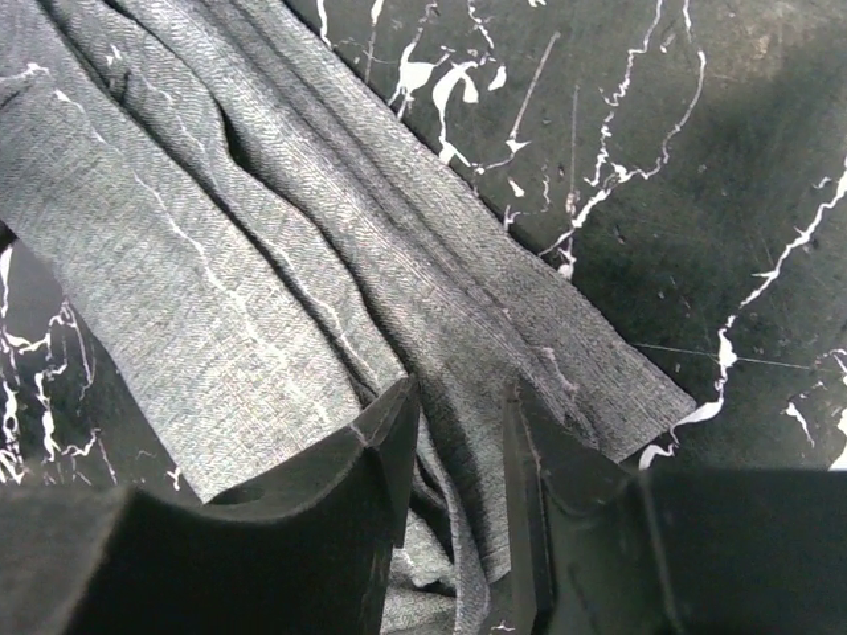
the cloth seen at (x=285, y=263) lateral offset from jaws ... Left 5.4 centimeters.
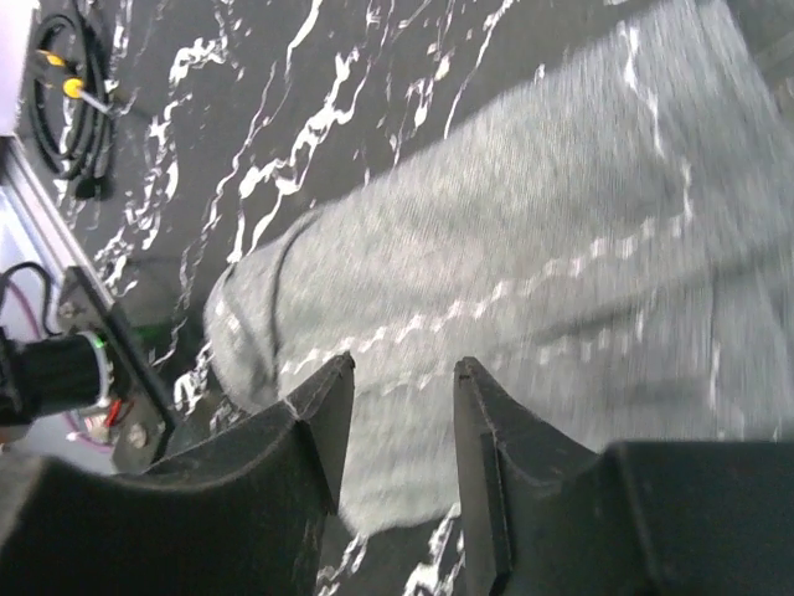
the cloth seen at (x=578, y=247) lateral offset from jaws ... Right 6.4 centimeters.
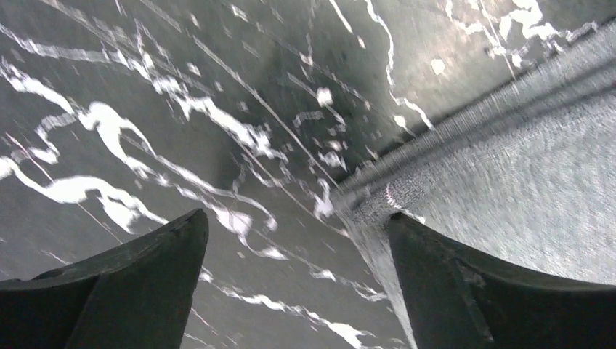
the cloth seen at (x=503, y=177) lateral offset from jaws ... Right 10.1 centimeters.
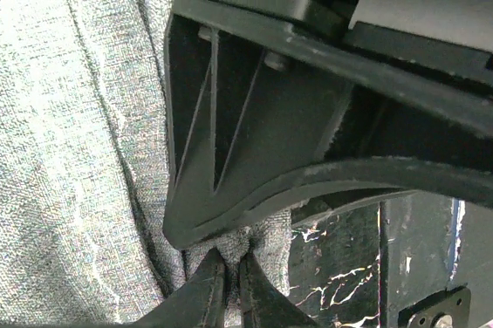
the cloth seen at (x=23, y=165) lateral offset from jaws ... Left 7.6 centimeters.
